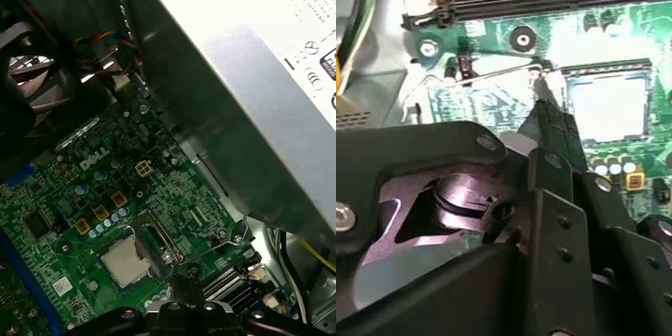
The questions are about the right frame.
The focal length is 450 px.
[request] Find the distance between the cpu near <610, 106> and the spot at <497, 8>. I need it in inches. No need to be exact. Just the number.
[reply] 3
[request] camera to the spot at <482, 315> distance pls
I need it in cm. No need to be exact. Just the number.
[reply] 7
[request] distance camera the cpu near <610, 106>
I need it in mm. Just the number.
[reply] 216
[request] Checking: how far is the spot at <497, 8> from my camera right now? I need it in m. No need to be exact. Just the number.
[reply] 0.19
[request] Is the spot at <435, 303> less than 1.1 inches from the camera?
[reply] No.
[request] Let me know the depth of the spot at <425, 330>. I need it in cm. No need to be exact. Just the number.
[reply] 7
